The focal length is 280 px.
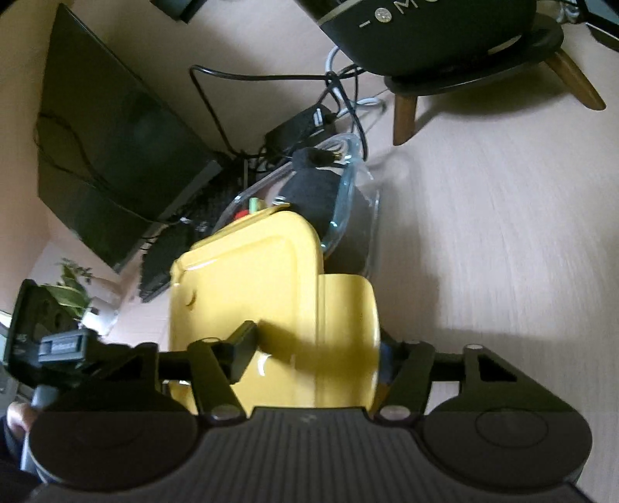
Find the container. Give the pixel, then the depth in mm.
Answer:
(348, 194), 173 mm

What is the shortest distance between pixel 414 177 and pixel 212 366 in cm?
21.1

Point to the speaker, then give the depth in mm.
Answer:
[445, 35], 130 mm

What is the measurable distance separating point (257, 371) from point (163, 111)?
1.106 ft

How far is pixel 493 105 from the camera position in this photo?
0.640 feet

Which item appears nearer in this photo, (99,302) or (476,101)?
(476,101)

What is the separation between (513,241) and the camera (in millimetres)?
132

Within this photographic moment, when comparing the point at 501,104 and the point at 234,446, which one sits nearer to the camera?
the point at 234,446

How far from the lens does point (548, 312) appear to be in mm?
99

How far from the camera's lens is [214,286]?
19.1cm

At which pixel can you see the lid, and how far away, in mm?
[252,294], 160 mm

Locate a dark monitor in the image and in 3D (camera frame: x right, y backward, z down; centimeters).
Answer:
[116,154], at (-33.3, -39.2, -17.8)

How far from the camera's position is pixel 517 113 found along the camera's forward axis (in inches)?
6.70

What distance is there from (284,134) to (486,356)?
0.400m

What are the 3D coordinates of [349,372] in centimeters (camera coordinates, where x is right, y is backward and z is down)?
(1.6, -10.6, 4.5)

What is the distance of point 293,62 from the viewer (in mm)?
365

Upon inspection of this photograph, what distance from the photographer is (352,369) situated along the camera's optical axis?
10.6cm

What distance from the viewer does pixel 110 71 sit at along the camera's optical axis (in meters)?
0.259

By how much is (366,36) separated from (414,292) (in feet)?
0.599

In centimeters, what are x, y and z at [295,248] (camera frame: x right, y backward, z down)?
(-0.7, -13.9, -0.5)

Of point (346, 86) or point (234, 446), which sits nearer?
point (234, 446)
